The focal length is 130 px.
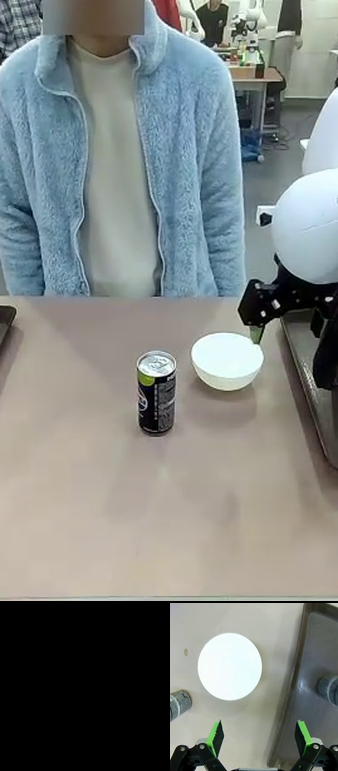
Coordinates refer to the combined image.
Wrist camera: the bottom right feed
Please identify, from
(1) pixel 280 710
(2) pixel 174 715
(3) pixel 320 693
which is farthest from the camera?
(1) pixel 280 710

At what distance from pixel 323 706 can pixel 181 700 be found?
0.301 metres

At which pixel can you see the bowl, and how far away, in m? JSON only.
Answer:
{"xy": [229, 665], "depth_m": 0.218}

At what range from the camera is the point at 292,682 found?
0.854 ft

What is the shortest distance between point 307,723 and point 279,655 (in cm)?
15.9

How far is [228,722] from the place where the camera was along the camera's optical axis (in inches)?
11.35

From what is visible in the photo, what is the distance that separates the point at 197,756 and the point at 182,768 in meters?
0.016

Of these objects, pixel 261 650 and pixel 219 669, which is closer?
pixel 219 669

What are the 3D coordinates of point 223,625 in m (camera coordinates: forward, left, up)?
(0.259, 0.065, 0.132)

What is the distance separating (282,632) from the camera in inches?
9.89

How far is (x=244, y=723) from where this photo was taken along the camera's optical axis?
28.5cm

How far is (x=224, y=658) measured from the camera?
217 mm

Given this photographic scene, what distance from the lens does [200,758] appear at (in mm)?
84

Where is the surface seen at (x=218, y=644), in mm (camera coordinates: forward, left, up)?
(214, 61, 73)

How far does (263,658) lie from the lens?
262mm

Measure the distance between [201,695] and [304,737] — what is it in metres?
0.246

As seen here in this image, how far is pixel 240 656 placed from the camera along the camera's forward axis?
214 millimetres

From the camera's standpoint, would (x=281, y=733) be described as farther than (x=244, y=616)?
Yes
